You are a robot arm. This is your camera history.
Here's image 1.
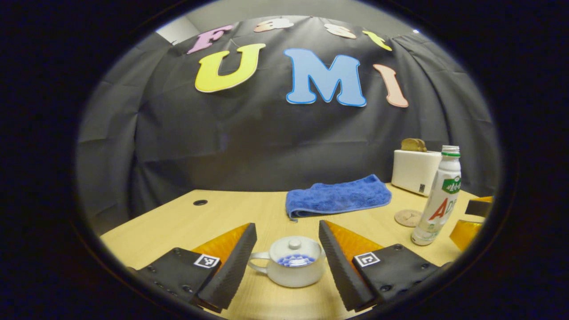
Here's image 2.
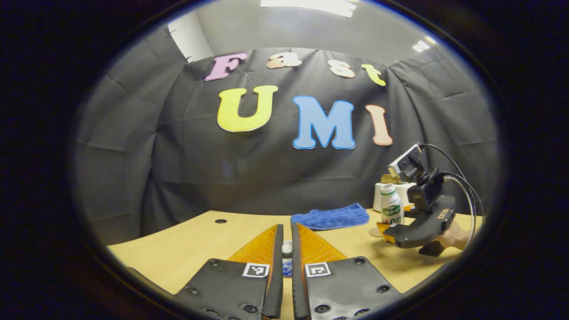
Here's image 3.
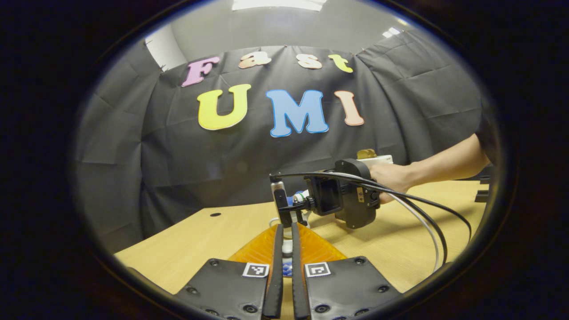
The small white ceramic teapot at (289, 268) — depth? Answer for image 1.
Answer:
The camera is 10.9 cm from the small white ceramic teapot at (289, 268).
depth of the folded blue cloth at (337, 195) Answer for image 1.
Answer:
Around 41.1 cm.
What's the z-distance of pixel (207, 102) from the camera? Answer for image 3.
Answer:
69.9 cm or so.
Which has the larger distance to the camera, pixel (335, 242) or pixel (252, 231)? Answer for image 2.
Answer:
Pixel (252, 231), by depth.
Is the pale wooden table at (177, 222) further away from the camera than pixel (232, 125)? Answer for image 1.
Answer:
nope
